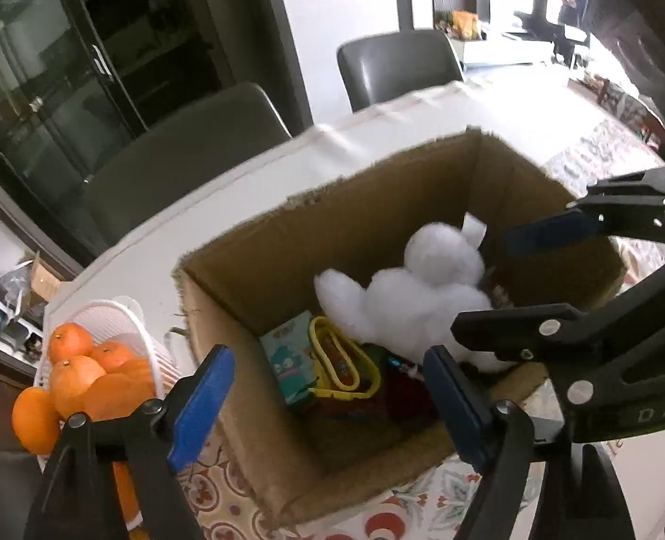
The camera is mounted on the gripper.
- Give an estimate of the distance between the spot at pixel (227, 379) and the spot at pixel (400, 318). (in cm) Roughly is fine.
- 10 cm
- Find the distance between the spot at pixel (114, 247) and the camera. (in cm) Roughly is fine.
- 40 cm
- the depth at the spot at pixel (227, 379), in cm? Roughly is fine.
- 11 cm
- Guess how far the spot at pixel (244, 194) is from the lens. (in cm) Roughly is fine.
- 41 cm
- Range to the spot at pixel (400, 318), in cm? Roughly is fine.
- 16 cm
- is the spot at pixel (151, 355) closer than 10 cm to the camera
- no
